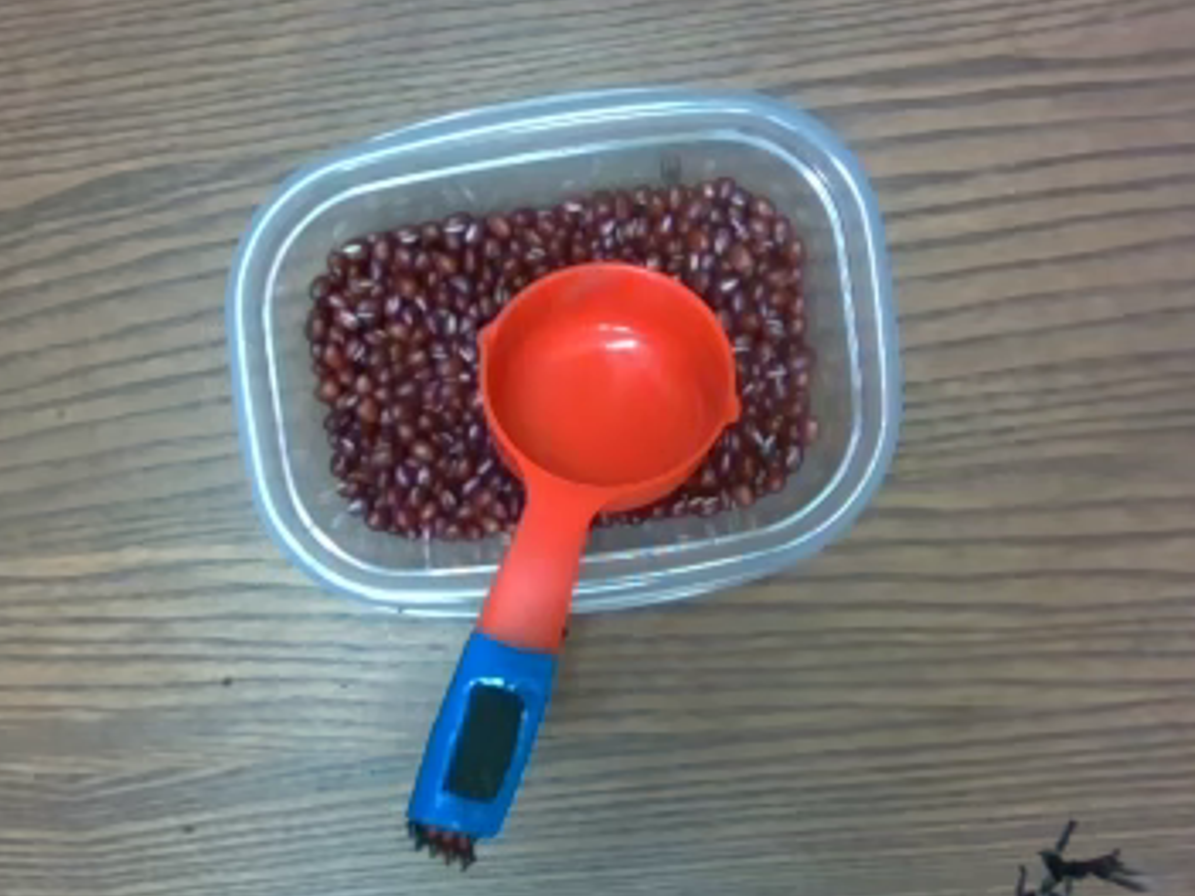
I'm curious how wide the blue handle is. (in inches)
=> 0.9
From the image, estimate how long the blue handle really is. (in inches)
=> 1.7
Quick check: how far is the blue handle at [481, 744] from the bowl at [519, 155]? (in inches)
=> 5.6
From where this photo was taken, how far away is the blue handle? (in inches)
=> 10.1
